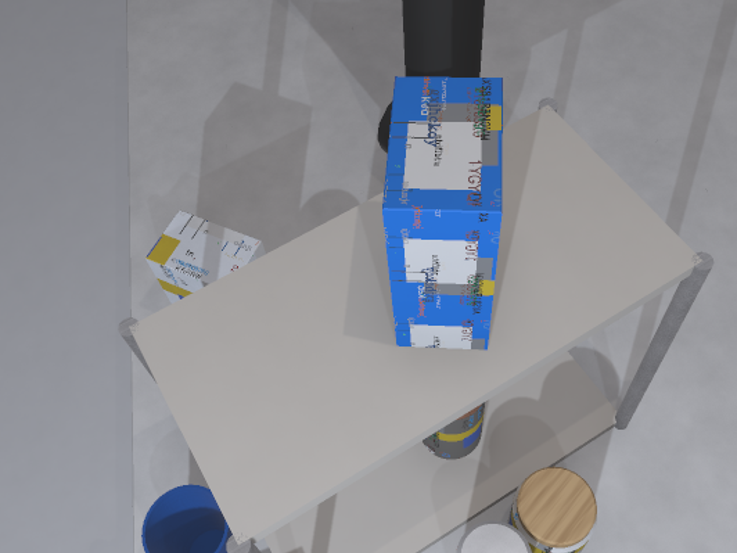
How much distance separates the camera from the cup at (189, 535)?
841 millimeters
In this image, which is closer: the spot at (329, 214) or the box at (444, 208)?
the box at (444, 208)
What depth does the camera see the spot at (176, 69) at?
1214 millimeters
600 millimeters — is the spot at (606, 495) closer than that to the camera? True or false?
false
Let me know the depth of the spot at (520, 361).
575 millimeters
